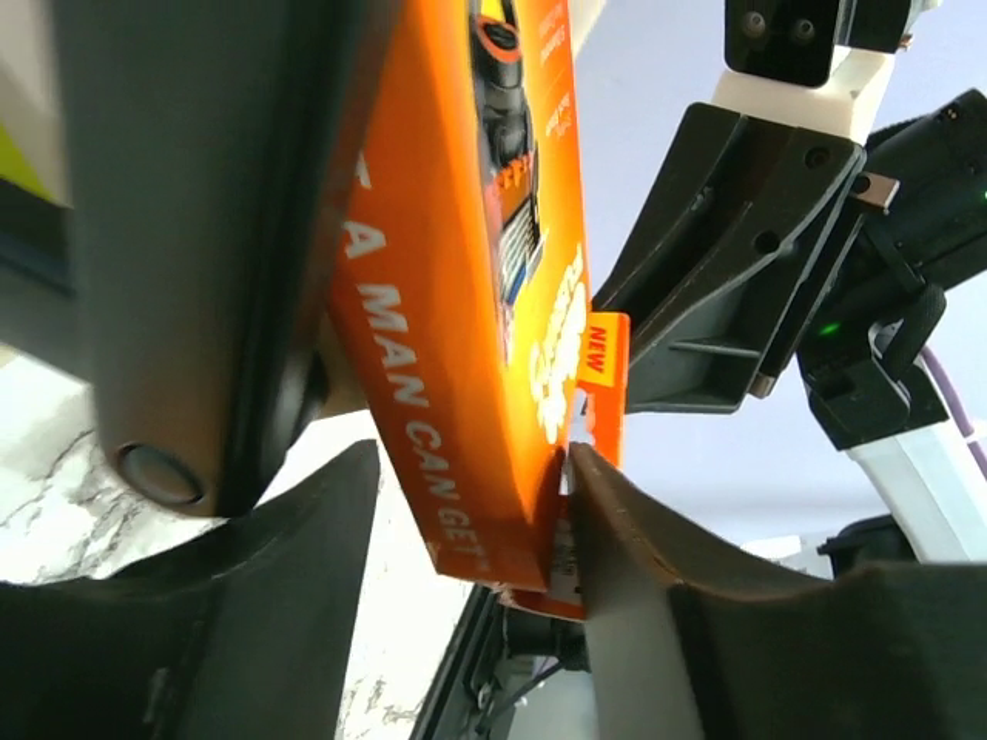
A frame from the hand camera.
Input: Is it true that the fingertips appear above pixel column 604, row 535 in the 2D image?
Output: Yes.
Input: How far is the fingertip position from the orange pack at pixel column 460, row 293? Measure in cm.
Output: About 7.3 cm from the orange pack at pixel column 460, row 293.
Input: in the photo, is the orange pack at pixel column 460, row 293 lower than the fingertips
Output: No.
